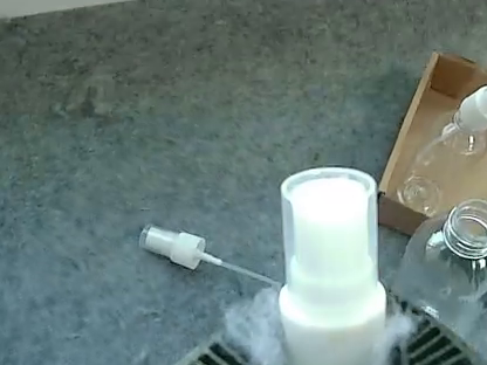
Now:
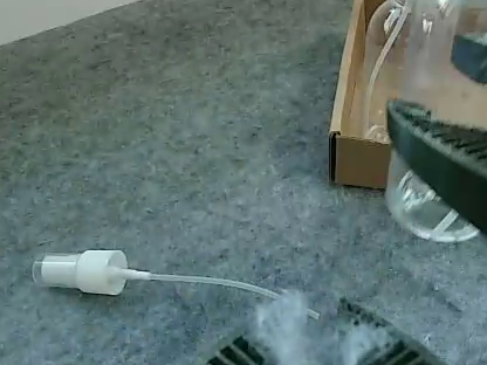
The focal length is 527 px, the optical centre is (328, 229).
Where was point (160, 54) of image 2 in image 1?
[256, 51]
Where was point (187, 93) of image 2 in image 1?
[272, 98]
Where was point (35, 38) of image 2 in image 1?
[153, 2]
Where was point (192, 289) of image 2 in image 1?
[247, 280]
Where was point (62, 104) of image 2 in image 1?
[170, 81]
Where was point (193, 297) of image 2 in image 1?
[247, 286]
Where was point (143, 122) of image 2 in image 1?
[232, 117]
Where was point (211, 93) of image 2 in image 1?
[291, 103]
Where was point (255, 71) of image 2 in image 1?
[331, 91]
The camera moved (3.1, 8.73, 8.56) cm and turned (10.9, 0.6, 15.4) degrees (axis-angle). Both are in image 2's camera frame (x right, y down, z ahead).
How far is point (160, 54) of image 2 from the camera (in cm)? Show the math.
Match in image 1: (256, 51)
Lens distortion: small
With the camera's turn undone = (256, 51) rotated by (-10.9, -0.6, -15.4) degrees = (224, 181)
Shift in y = 181 - 54 = 127 px
Pixels from centre = 181 - 229 = -48 px
Depth = (focal length × move down - pixels from centre × move ahead) / shift = (527 × 8.73 - (-48) × 8.56) / 127 = (4600.71 - (-410.88)) / 127 = 5011.59 / 127 = 39.5 cm
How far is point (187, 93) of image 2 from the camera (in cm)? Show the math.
Match in image 1: (272, 98)
Lens distortion: small
With the camera's turn undone = (272, 98) rotated by (-10.9, -0.6, -15.4) degrees = (249, 219)
Shift in y = 219 - 93 = 126 px
Pixels from centre = 219 - 229 = -10 px
Depth = (focal length × move down - pixels from centre × move ahead) / shift = (527 × 8.73 - (-10) × 8.56) / 126 = (4600.71 - (-85.6)) / 126 = 4686.31 / 126 = 37.2 cm
